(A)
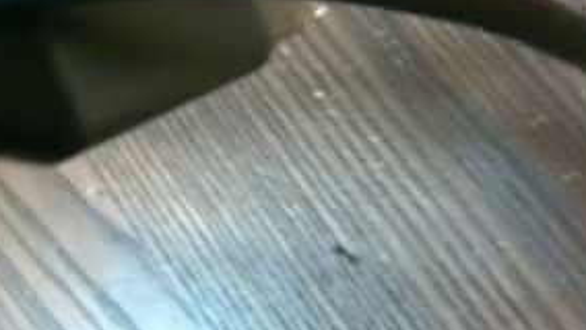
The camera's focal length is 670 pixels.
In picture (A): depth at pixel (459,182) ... 15.5 centimeters
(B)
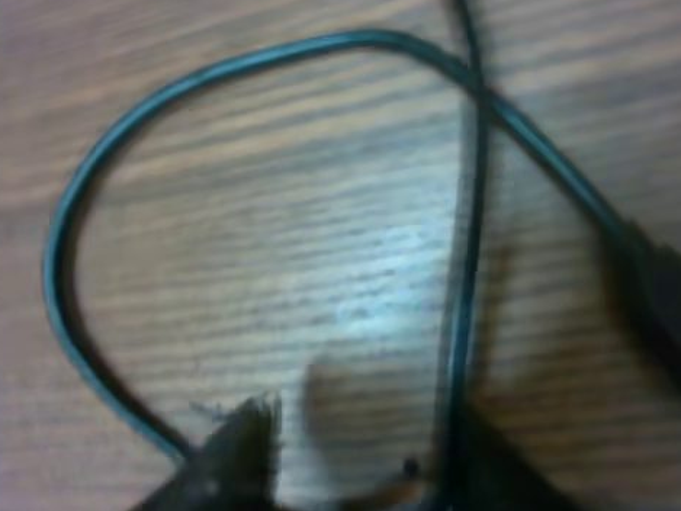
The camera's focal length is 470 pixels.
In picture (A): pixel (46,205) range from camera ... 19.7 centimeters
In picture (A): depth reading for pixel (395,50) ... 15.8 centimeters
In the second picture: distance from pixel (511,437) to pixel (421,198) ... 5.7 centimeters
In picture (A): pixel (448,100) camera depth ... 15.5 centimeters
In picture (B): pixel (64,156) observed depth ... 14.2 centimeters
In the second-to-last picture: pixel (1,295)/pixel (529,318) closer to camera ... Pixel (529,318)
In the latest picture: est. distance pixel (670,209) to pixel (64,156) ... 15.8 centimeters
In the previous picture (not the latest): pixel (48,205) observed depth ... 19.7 centimeters
